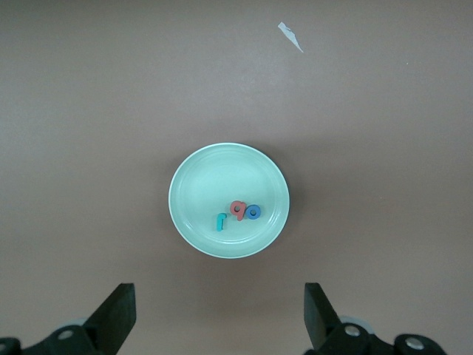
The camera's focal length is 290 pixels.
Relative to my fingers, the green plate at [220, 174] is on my left.
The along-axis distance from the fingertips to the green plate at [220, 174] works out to 13 in.
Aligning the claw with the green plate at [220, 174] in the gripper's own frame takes 1 in left and 2 in up.
